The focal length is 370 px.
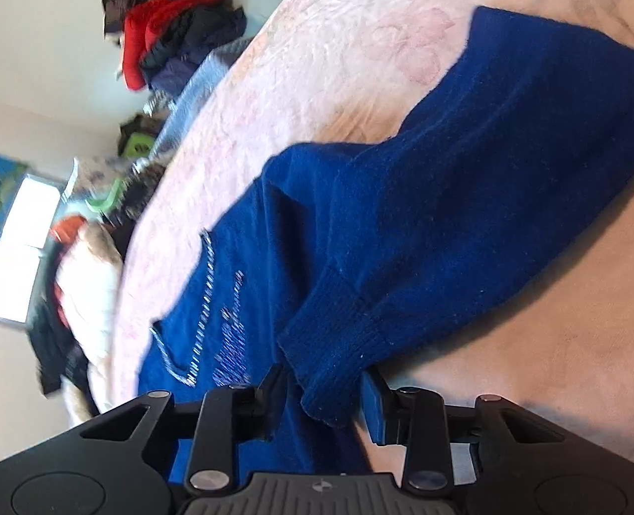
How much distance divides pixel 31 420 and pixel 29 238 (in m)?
1.173

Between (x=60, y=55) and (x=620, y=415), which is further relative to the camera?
(x=60, y=55)

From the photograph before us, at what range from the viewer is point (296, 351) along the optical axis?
170mm

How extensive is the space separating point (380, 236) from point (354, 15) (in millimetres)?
242

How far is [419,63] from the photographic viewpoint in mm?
192

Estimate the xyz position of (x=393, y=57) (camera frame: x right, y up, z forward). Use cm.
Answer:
(4.9, 13.2, 21.5)

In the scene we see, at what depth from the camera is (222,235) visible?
34.5 cm

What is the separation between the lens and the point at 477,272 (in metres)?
0.118

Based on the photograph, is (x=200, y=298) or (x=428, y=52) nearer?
(x=428, y=52)

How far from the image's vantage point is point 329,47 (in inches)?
11.45

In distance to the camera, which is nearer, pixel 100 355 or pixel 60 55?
pixel 100 355

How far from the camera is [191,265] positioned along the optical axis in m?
0.418

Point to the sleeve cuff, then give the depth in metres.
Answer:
[329,355], 0.145 metres

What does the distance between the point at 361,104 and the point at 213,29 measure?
1.501 metres

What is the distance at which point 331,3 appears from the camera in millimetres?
319

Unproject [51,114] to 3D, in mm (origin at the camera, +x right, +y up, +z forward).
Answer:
(-2120, 1196, 2264)

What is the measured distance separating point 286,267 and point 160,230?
1.511ft

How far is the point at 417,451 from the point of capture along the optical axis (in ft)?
0.214
